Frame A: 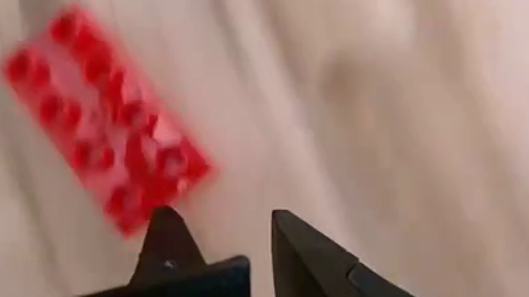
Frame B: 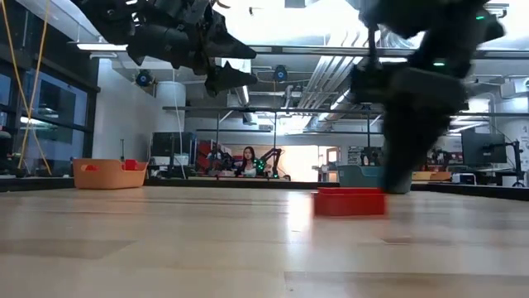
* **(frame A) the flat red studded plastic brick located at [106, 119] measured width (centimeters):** 3.4
